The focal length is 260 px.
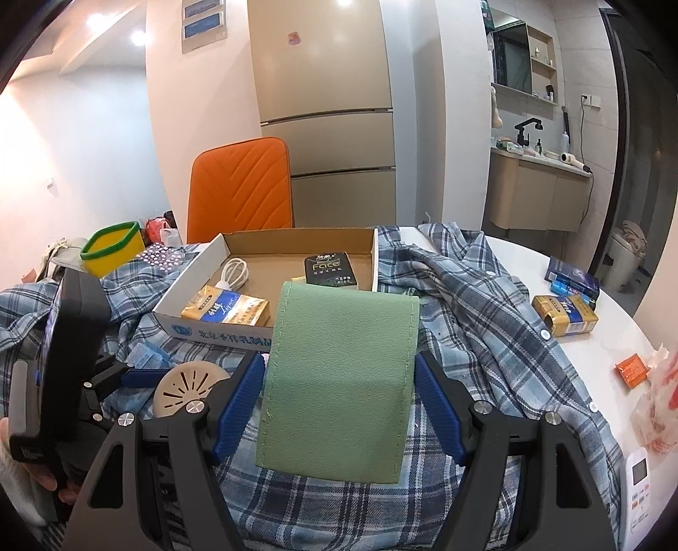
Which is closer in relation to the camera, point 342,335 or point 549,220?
point 342,335

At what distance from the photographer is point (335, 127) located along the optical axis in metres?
0.87

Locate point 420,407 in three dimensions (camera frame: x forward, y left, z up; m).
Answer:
(0.178, -0.063, -0.093)

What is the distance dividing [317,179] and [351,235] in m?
0.74

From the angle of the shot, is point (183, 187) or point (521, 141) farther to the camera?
point (183, 187)

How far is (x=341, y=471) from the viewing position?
9.6 cm

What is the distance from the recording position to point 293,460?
98 millimetres

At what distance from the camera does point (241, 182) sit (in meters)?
0.61

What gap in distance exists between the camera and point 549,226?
3.722ft

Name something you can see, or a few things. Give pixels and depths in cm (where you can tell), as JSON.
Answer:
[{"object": "orange chair", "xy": [240, 186], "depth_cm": 61.2}, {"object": "yellow cup", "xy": [114, 247]}, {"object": "folded green leather pouch", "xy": [339, 382], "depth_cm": 11.1}, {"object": "cigarette pack", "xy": [565, 315]}, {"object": "blue box", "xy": [571, 274]}]

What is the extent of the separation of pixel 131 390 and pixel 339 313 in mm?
217

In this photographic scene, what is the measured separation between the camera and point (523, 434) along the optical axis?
0.06 m

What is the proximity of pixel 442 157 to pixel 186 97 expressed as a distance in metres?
1.54

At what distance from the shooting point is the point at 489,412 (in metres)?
0.07

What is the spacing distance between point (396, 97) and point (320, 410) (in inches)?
63.73

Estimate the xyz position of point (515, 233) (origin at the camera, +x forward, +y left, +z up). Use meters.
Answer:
(1.591, -1.320, 0.390)

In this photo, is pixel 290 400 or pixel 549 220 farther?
pixel 549 220

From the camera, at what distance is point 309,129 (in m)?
0.87
